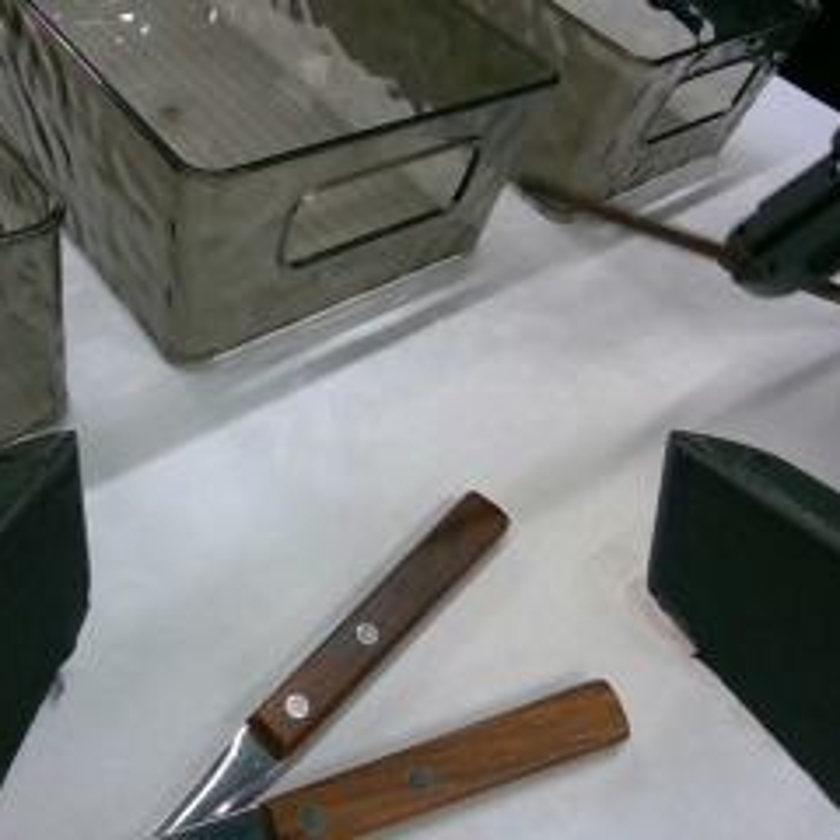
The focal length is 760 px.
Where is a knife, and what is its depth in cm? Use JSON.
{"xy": [379, 621], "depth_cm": 20.0}
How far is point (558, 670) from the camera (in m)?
0.211
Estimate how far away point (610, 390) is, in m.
0.283
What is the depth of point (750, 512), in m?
0.080
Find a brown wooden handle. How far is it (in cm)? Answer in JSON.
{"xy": [572, 726], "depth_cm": 19.2}
